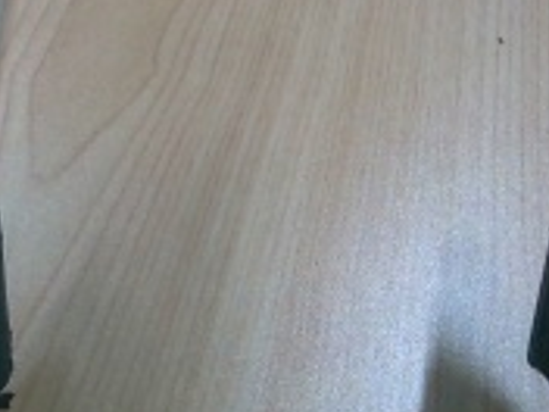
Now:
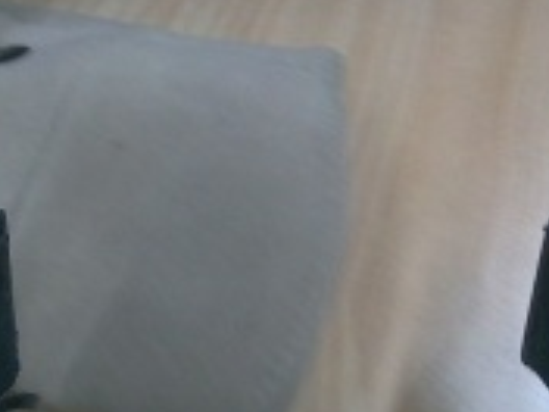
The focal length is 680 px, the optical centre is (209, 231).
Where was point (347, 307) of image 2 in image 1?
[21, 90]
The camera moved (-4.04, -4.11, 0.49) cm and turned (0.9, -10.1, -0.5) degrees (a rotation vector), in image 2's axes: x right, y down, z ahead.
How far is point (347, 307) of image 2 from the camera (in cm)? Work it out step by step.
Match in image 1: (21, 90)
Lens distortion: small
Corrected for the turn = (21, 90) rotated by (-0.9, 10.1, 0.5) degrees = (147, 104)
Parallax in y = 104 - 307 = -203 px
Pixels from centre = 104 - 231 = -127 px
Depth = (focal length * move down - pixels from centre * move ahead) / parallax = (680 * (-4.11) - (-127) * 0.49) / (-203) = (-2794.8 - (-62.23)) / (-203) = -2732.57 / (-203) = 13.5 cm
